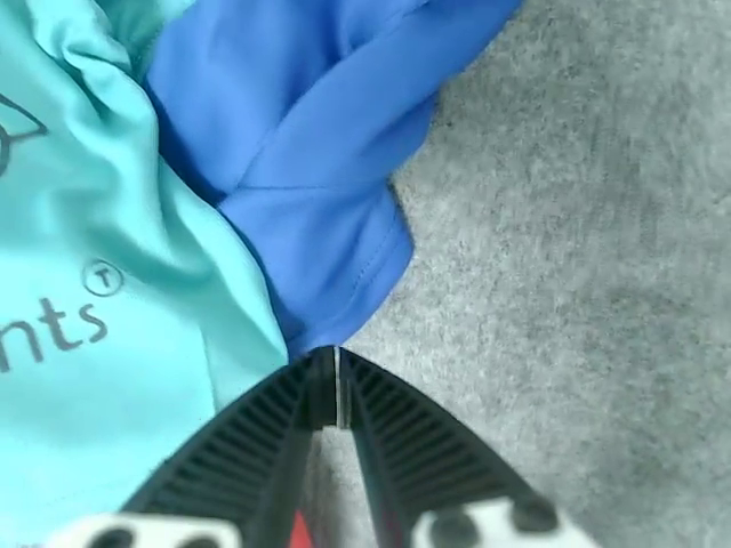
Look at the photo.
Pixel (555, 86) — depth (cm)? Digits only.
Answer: 20.1
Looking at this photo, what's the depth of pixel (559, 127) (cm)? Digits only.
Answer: 20.4
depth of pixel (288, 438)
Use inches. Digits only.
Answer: 3.8
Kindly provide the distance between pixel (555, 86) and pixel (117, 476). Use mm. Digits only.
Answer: 206
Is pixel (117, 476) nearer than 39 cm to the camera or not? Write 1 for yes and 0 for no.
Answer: 1
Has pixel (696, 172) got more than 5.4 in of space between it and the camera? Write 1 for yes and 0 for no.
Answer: 1
